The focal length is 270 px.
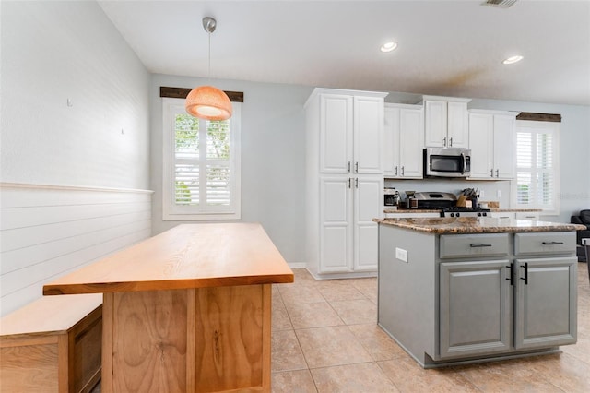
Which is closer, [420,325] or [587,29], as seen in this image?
[420,325]

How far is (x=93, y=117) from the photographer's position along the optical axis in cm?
241

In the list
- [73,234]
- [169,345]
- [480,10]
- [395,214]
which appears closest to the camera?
[169,345]

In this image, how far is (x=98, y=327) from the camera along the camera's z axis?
5.38 feet

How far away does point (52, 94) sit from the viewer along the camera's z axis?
186cm

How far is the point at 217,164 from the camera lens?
4012 mm

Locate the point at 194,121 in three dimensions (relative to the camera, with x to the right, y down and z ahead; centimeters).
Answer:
(-145, -108, 394)

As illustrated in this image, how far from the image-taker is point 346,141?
3680mm

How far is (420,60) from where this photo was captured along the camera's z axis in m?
3.46

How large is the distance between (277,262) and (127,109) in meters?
2.89

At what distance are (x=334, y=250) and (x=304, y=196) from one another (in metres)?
1.00

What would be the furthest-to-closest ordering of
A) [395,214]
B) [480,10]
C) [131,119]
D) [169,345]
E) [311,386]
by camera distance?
[395,214], [131,119], [480,10], [311,386], [169,345]

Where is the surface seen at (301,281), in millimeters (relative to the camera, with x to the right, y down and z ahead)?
(91, 1118, 3598)

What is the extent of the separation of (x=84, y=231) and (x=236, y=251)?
5.11 feet

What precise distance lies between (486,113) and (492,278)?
12.1 ft

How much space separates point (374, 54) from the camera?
3.31m

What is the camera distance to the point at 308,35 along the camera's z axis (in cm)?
291

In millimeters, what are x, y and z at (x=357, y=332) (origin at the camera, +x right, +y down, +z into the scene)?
(510, 1115, 2252)

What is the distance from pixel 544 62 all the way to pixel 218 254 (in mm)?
4587

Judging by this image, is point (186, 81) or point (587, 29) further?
point (186, 81)

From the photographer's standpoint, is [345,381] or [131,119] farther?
[131,119]

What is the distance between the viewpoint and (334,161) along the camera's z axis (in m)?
3.66

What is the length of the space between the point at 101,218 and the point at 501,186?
5.92 meters
